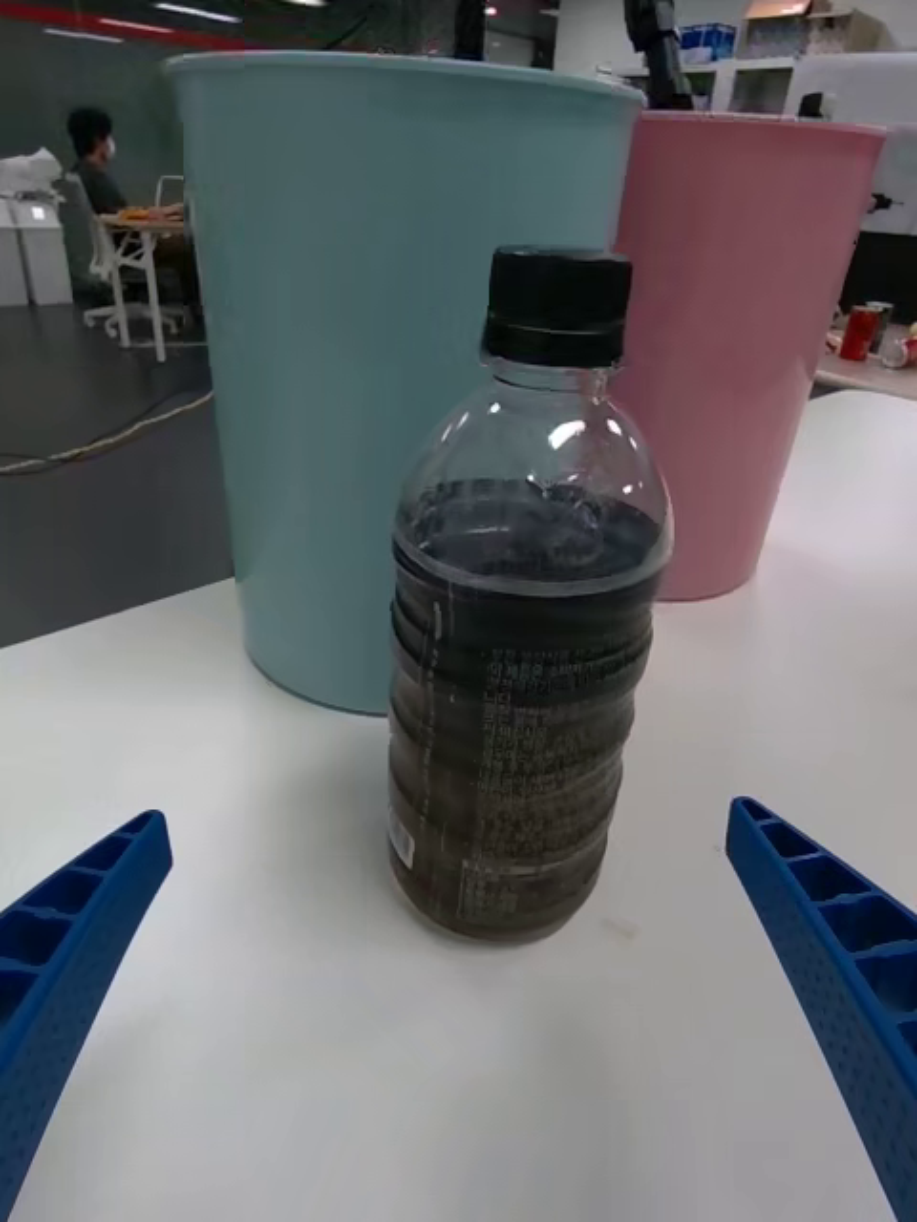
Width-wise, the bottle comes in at 2.5 inches.
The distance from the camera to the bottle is 6.5 inches.
